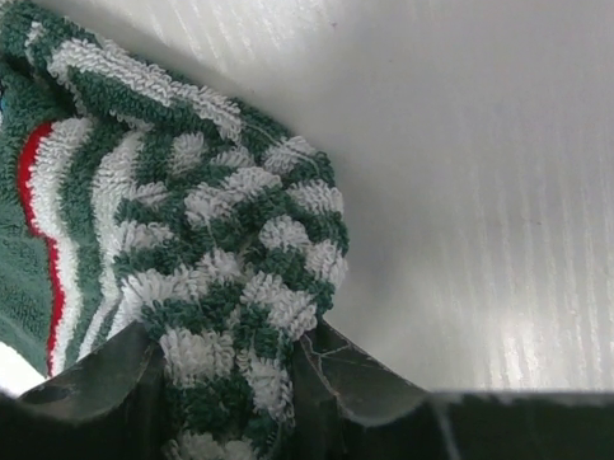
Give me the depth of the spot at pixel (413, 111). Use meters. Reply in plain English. From the viewpoint of this photo, the spot at pixel (413, 111) is 0.116 m away.
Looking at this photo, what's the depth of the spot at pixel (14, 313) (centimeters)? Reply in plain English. The camera sees the spot at pixel (14, 313) at a depth of 17.3 cm.
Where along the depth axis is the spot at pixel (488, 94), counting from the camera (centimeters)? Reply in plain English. In this image, the depth of the spot at pixel (488, 94) is roughly 10.9 cm.
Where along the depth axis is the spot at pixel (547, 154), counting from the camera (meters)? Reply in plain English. From where the picture was taken, the spot at pixel (547, 154) is about 0.114 m away.
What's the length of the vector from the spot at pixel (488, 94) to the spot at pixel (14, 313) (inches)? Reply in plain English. The spot at pixel (488, 94) and the spot at pixel (14, 313) sit about 6.1 in from each other.
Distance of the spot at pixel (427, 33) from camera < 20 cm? yes
